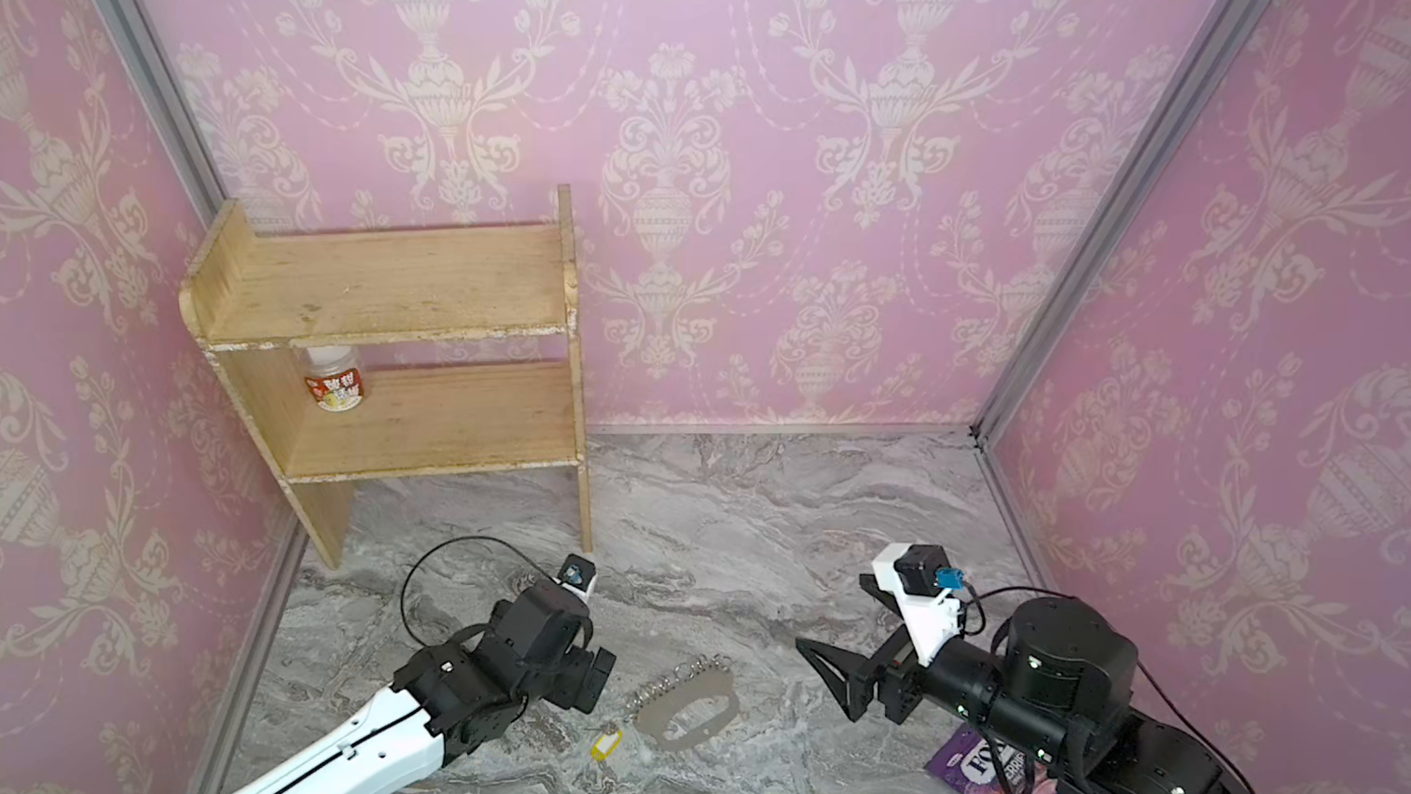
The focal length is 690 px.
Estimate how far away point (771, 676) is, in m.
0.936
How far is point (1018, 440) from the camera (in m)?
1.192
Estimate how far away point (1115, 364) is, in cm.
96.3
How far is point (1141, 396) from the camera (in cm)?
91.7
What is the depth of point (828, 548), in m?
1.074
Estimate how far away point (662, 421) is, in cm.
126.6
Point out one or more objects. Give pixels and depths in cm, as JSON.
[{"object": "yellow key tag", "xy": [603, 746], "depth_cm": 87.2}]
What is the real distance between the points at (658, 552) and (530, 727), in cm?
32.7
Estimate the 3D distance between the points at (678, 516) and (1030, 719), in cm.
66.6
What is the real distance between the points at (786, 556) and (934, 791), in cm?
37.0
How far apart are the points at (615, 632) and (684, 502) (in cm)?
26.1
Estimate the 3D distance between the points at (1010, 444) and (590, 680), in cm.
92.0
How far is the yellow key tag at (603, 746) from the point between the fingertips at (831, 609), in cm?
38.0
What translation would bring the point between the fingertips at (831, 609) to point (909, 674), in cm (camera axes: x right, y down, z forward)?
3.2, 3.5, -9.6
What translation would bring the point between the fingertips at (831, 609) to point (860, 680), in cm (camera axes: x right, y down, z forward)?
-0.9, 3.9, -10.2
